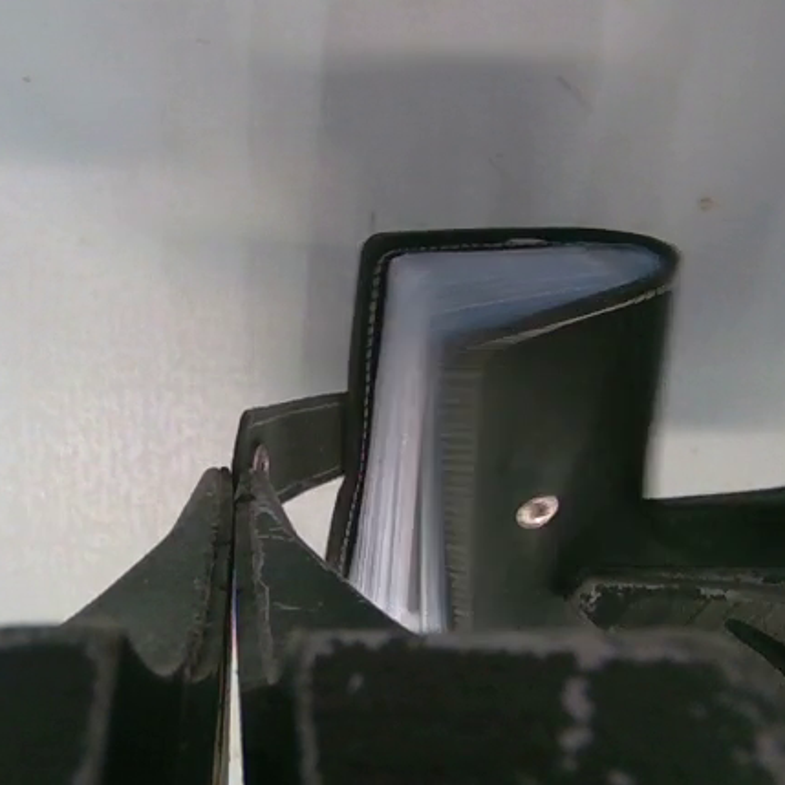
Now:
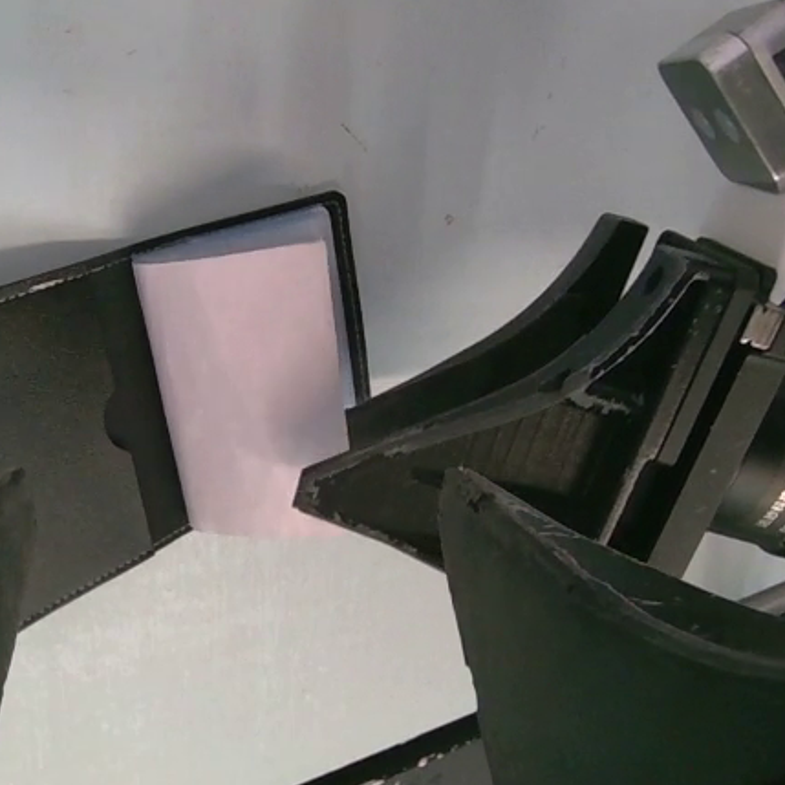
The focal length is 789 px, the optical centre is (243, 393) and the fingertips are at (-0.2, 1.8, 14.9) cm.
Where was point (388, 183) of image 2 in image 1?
[618, 154]
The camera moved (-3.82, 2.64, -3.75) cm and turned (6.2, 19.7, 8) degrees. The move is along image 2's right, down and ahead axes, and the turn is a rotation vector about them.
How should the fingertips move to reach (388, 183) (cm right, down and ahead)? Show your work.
Same point in image 1: (618, 154)
Lens distortion: small
With the camera's turn undone = (618, 154) rotated by (-6.2, -19.7, -8) degrees = (291, 235)
Parallax in x = 291 - 388 = -97 px
Pixels from centre = 291 - 243 = 48 px
Depth = (focal length × move right - pixels from centre × move ahead) / parallax = (789 × (-3.82) - 48 × (-3.75)) / (-97) = (-3013.98 - (-180)) / (-97) = -2833.98 / (-97) = 29.2 cm
Right of the camera = (x - centre x) × depth / focal length = (388 - 243) × 29.2 / 789 = 5.4 cm
Down from the camera = (y - centre y) × depth / focal length = (183 - 393) × 29.2 / 789 = -7.8 cm
Offset = (right, down, depth) - fingertips = (5.4, -7.8, 29.2) - (-0.2, 1.8, 14.9) = (5.6, -9.6, 14.3) cm
Between the fingers? no
